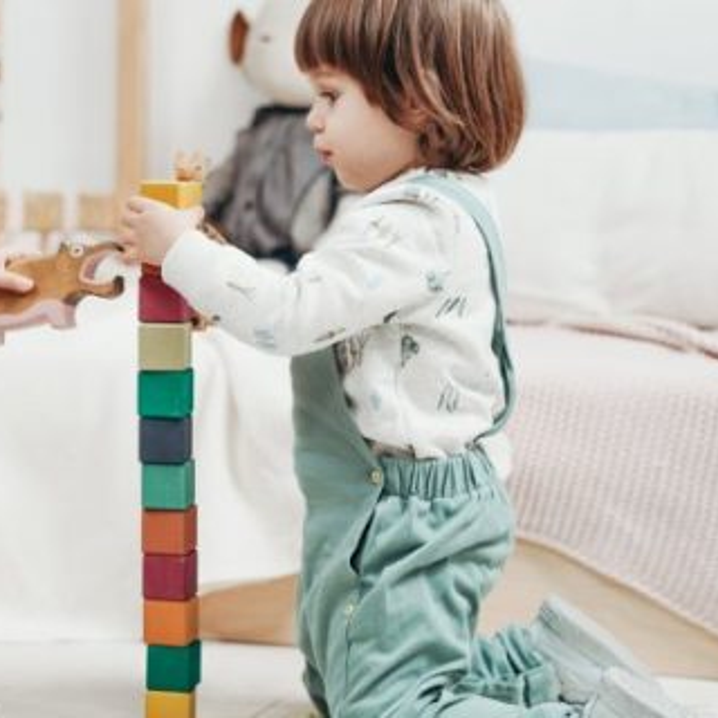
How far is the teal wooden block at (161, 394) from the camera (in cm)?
142.3
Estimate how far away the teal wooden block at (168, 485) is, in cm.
142.4
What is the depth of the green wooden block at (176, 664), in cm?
143.8
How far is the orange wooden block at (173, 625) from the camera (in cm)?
143.4
